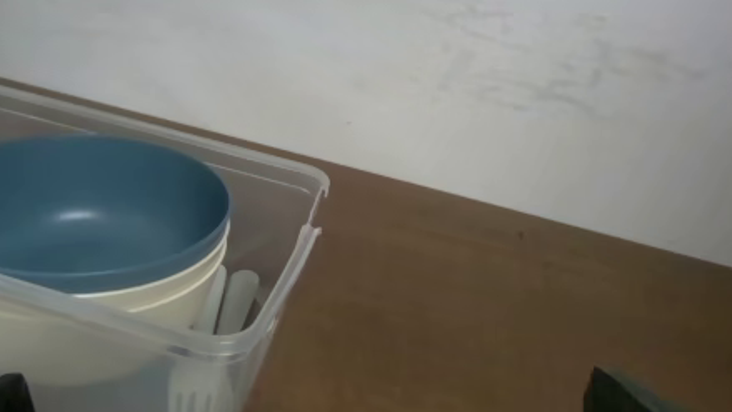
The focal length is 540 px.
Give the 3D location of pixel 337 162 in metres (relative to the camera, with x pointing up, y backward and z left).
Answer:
(0.051, -0.641, 0.035)

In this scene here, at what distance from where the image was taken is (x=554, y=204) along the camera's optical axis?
634mm

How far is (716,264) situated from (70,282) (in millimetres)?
654

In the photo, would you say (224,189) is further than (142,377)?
Yes

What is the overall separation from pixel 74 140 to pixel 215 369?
0.715 ft

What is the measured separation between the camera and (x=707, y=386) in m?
0.433

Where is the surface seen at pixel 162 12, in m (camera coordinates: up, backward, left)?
(0.218, -0.583, 0.229)

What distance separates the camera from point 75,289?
0.737 ft

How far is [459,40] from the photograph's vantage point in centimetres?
56.7

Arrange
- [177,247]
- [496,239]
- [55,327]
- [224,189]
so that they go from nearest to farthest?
[55,327] < [224,189] < [177,247] < [496,239]

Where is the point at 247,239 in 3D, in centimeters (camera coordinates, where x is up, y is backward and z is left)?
(-2.4, -38.3, 8.6)

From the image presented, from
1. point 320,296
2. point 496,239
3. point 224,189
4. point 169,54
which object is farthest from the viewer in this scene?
point 169,54

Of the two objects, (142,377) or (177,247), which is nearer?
(142,377)

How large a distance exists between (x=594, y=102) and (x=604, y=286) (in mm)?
187

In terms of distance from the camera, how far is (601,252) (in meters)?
0.594

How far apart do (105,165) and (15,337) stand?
6.34 inches

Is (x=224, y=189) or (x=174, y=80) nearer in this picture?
(x=224, y=189)

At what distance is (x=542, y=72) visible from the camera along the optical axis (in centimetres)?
57.3

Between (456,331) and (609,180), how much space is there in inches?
11.96

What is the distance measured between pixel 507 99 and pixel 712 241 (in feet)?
0.896

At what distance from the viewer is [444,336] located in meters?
0.406

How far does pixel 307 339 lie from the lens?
1.194 ft

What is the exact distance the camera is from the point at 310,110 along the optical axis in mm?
616
